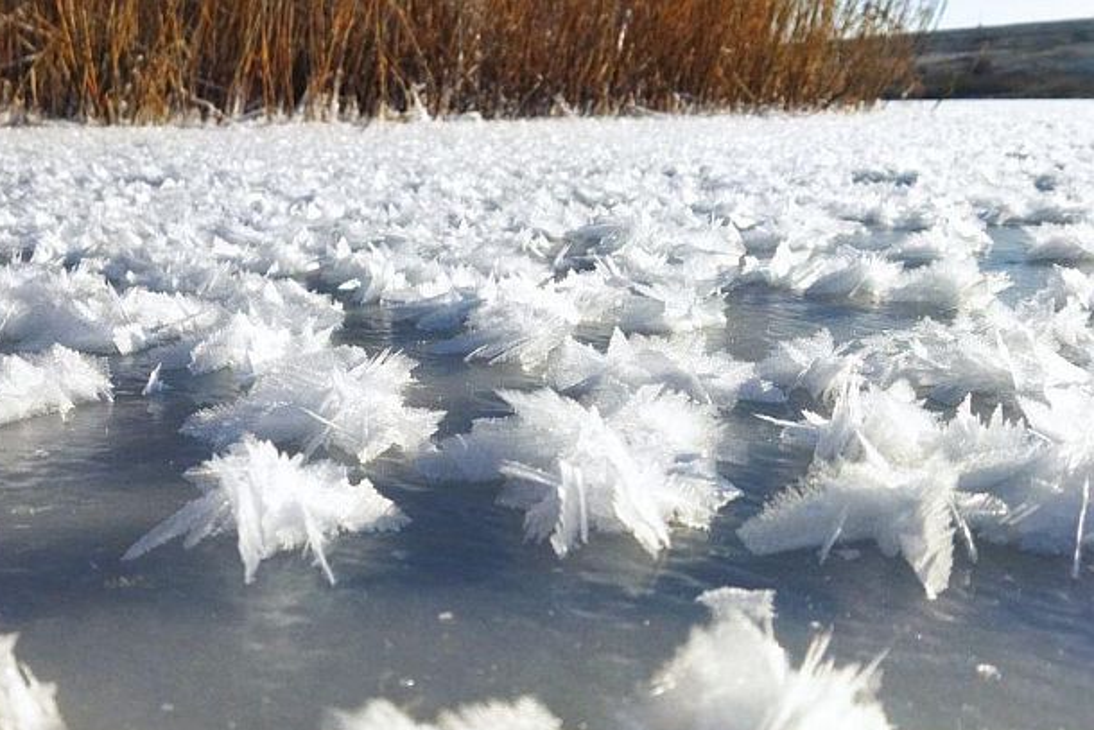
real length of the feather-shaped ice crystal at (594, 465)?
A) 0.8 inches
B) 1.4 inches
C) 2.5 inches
C

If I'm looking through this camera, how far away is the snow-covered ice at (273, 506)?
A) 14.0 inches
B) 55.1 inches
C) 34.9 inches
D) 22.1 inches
A

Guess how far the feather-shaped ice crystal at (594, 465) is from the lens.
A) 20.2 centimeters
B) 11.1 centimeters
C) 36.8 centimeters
C

